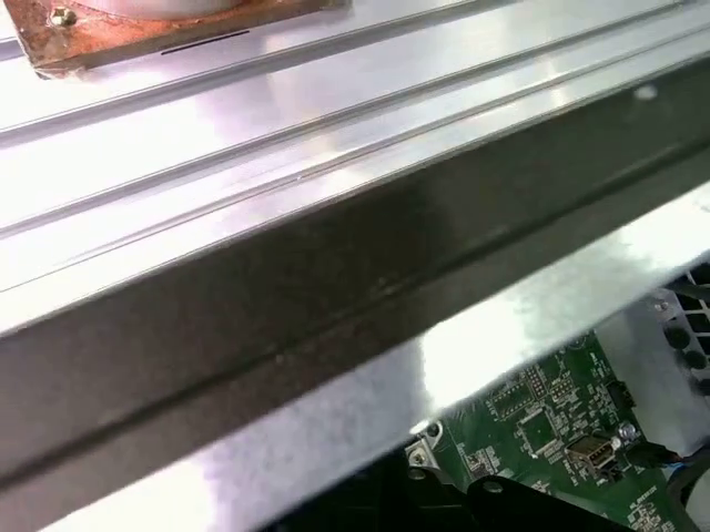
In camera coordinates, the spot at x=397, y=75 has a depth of 0.235 meters.
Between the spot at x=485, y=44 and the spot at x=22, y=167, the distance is 0.242 meters.
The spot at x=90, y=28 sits 0.192 meters from the camera.
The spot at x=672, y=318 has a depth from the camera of 0.239 meters.
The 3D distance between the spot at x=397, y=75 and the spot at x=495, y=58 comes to 0.063 meters.
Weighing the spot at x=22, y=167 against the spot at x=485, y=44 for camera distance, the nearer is the spot at x=22, y=167.
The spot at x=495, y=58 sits 0.252 meters from the camera.
